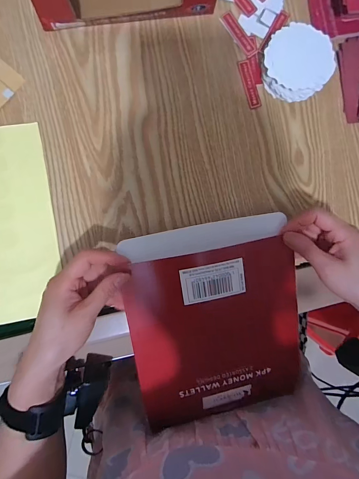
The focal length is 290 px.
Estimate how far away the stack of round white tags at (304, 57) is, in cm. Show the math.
Edge pixels: (299, 22), (299, 102)
Actual size ≈ 9.5 cm
Size in pixels = 102 − 22 = 80 px
Distance = focal length × actual size ÷ size in pixels = 290 × 9.5 ÷ 80 = 34.4 cm
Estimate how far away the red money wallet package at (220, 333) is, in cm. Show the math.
Edge pixels: (201, 223), (236, 407)
Actual size ≈ 20.6 cm
Size in pixels = √((236 − 201)² + (407 − 223)²) = 187 px
Distance = focal length × actual size ÷ size in pixels = 290 × 20.6 ÷ 187 = 31.9 cm
